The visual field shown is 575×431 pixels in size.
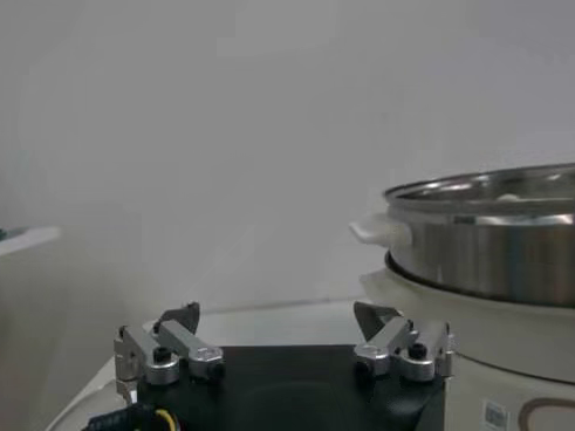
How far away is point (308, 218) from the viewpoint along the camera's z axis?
70.8 cm

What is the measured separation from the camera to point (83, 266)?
0.719 metres

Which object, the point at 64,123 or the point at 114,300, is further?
the point at 114,300

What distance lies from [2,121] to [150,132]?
0.284 metres

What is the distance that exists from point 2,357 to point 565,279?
0.948 metres

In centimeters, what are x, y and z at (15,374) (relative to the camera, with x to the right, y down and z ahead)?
(-57.0, 33.3, 75.4)

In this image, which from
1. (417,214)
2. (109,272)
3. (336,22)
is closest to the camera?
(417,214)

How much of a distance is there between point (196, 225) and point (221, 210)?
2.25 inches

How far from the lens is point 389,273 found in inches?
14.96

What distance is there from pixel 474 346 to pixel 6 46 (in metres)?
0.843

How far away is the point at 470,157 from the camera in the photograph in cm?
68.7

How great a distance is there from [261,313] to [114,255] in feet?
0.998

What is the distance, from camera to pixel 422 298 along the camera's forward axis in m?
0.334

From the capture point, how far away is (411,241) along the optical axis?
33.8 cm

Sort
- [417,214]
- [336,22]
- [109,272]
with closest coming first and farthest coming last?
[417,214] < [336,22] < [109,272]

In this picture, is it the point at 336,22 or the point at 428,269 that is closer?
the point at 428,269

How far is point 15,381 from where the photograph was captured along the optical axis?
75.8 cm

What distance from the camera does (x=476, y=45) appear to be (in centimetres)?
65.8

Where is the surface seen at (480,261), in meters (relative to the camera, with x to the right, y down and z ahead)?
(0.138, 0.033, 0.286)

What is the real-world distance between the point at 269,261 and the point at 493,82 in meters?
0.489

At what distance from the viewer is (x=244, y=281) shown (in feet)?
2.384

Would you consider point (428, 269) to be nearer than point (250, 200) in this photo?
Yes

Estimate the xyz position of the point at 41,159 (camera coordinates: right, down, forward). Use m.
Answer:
(-0.463, -0.105, 0.686)
